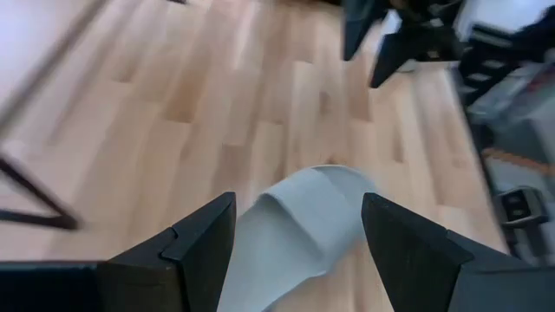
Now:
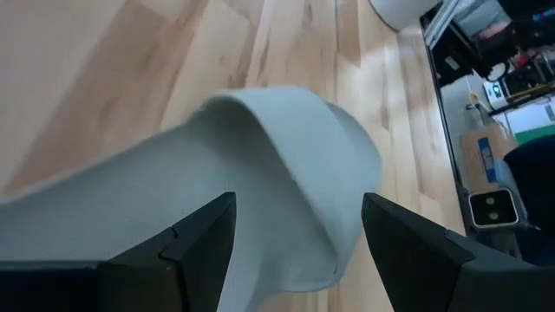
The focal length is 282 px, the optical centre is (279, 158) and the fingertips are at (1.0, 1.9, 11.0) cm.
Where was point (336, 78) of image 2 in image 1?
[349, 138]
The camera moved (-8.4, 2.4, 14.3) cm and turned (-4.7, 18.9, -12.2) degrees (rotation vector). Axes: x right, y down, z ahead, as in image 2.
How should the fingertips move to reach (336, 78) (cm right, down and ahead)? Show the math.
Same point in image 1: (349, 138)
Lens distortion: small
With the camera's turn undone = (349, 138) rotated by (4.7, -18.9, 12.2) degrees = (260, 121)
Disparity in x = 260 - 336 = -76 px
Pixels from centre = 260 - 279 = -19 px
Depth = (focal length * move right - pixels from centre * move ahead) / disparity = (282 * (-8.4) - (-19) * 14.3) / (-76) = (-2368.8 - (-271.7)) / (-76) = -2097.1 / (-76) = 27.6 cm
Right of the camera = (x - centre x) * depth / focal length = (336 - 279) * 27.6 / 282 = 5.6 cm
Down from the camera = (y - centre y) * depth / focal length = (78 - 158) * 27.6 / 282 = -7.8 cm
From the fingertips = (right, down, depth) - fingertips = (5.6, -7.8, 27.6) - (1.0, 1.9, 11.0) = (4.6, -9.7, 16.6) cm
Between the fingers? no
